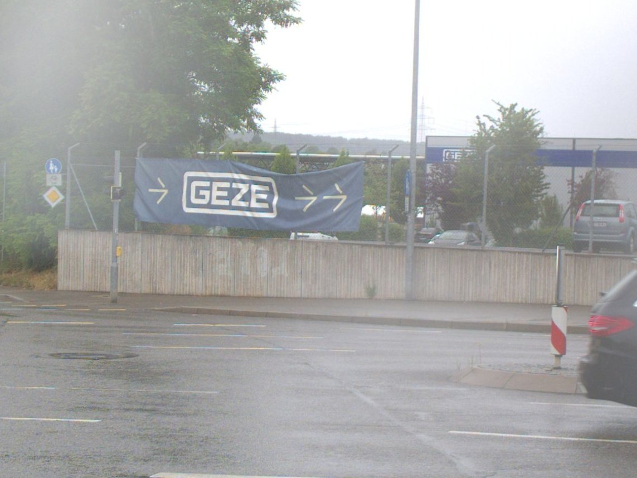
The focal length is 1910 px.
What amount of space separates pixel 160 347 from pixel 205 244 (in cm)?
1813

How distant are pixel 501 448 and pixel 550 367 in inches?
54.6

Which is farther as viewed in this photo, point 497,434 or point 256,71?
point 256,71

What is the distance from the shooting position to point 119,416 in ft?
51.7

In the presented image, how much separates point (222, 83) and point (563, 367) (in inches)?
1391

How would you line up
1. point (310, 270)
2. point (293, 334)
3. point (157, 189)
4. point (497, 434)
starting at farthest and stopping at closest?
point (157, 189) > point (310, 270) > point (293, 334) > point (497, 434)

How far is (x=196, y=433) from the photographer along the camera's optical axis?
47.2 feet

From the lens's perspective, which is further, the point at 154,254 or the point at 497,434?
the point at 154,254

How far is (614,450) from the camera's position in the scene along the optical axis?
572 inches

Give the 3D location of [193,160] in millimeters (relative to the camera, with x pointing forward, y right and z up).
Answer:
(44335, -2919, 1818)

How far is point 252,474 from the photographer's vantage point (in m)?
11.9

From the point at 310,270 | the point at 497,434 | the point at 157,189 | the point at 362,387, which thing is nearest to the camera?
the point at 497,434

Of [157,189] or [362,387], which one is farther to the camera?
[157,189]

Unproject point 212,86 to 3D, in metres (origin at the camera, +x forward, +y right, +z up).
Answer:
(53.51, -2.98, 4.24)

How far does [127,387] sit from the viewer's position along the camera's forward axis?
18.7m

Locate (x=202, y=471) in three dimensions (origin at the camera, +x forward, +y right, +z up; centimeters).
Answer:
(1234, -75, -149)

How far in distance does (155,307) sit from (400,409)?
2246 centimetres

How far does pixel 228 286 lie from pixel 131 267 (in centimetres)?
299

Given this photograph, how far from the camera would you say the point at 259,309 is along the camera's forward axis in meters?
36.2

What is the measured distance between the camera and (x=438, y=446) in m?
13.4

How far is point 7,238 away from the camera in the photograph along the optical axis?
2325 inches

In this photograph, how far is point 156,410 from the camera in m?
16.2

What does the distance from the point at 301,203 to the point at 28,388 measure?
78.4 ft
